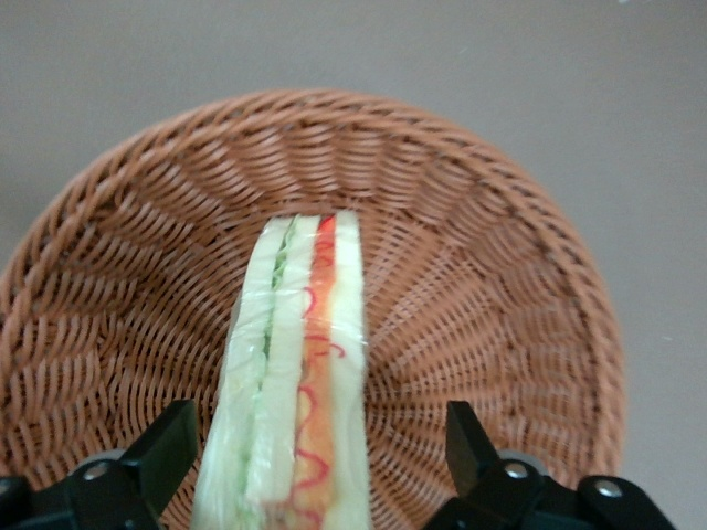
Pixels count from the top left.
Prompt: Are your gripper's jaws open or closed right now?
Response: The jaws are open, with a wide gap between them.

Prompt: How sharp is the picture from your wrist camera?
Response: Slightly blurry

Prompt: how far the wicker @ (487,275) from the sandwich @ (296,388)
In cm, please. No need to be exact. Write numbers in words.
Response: Thirteen centimetres.

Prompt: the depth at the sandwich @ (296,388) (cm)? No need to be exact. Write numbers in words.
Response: Fourteen centimetres.

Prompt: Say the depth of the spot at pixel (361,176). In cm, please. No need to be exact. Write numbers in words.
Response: Twenty-one centimetres.

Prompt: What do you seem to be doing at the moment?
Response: I seem to be either picking up a wrapped sandwich from a wicker basket or placing it there.

